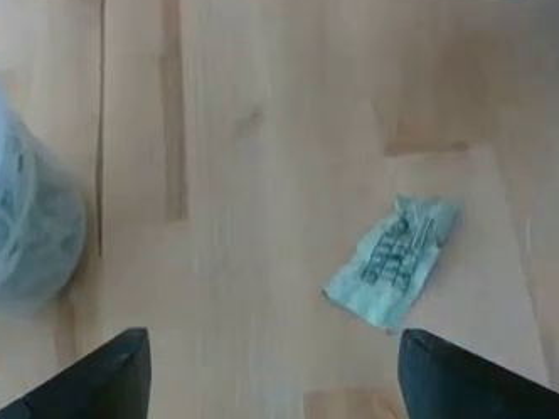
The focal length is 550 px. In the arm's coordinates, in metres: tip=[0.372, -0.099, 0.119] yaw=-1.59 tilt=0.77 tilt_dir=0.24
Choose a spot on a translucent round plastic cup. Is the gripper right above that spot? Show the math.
Translucent round plastic cup: at (4, 263)
Where the gripper would land: (324, 411)
Gap right in the picture: about -0.108 m
Gap up in the picture: about 0.051 m
Picture right, in the arm's axes = (cos(yaw), sin(yaw)) = (cos(-1.59), sin(-1.59)) = (-0.019, -1.000)
Picture up, in the arm's axes = (-sin(yaw), cos(yaw)) = (1.000, -0.019)
Move = gap right * picture right + gap up * picture up = -0.108 * (-0.019, -1.000) + 0.051 * (1.000, -0.019) = (0.053, 0.107) m
Target = tip + move = (0.372, -0.099) + (0.053, 0.107) = (0.425, 0.008) m
Length of the move = sqrt(0.053^2 + 0.107^2) = 0.119 m
Lined up (within 0.02 m)? 0.119 >= 0.02, so no
